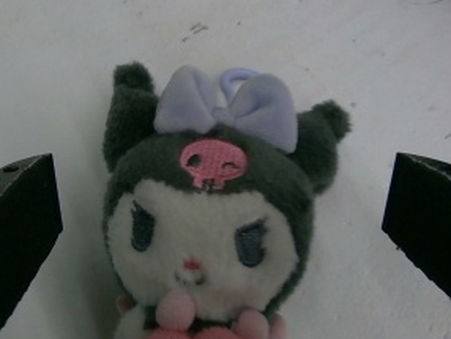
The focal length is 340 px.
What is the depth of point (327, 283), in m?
0.13
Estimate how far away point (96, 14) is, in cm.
17.5
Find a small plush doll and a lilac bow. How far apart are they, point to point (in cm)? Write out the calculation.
Small plush doll: pixel (223, 169), depth ≈ 9.3 cm
Lilac bow: pixel (259, 114), depth ≈ 10.6 cm
Difference across the image ≈ 2.1 cm
Depth difference = 10.6 - 9.3 = 1.3 cm
Distance = √(difference across the image² + depth difference²) = √(2.1² + 1.3²) = 2.5 cm
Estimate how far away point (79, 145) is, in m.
0.15
